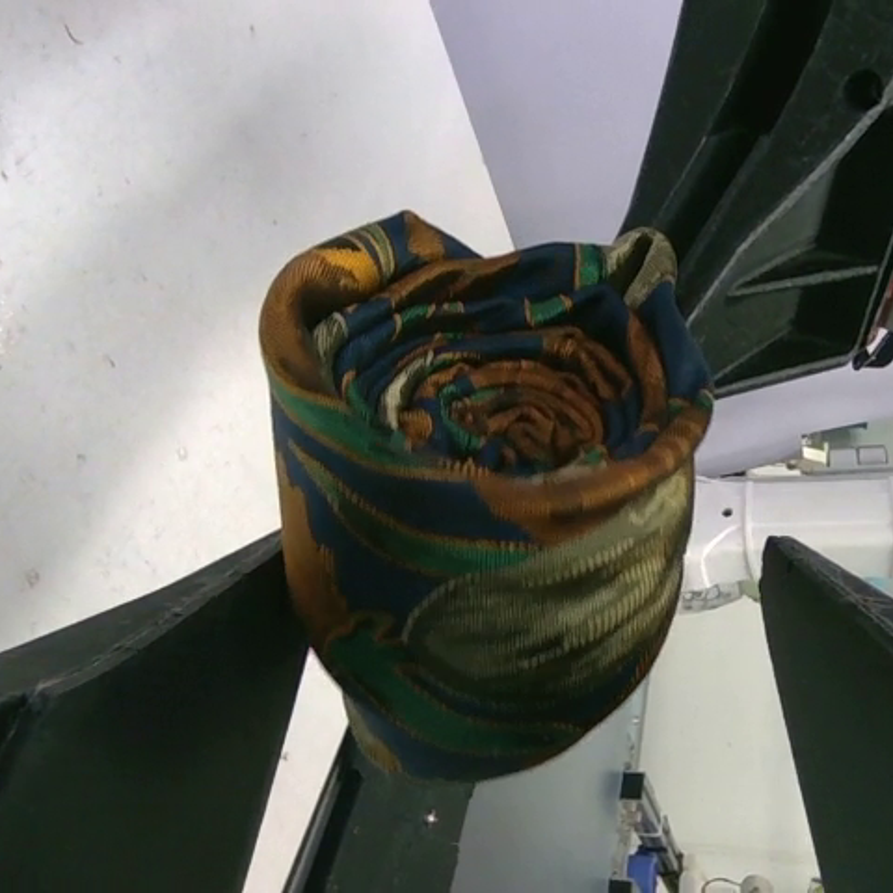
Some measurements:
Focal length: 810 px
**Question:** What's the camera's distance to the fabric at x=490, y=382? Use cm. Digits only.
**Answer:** 12.2

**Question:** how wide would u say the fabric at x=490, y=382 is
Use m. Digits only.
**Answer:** 0.052

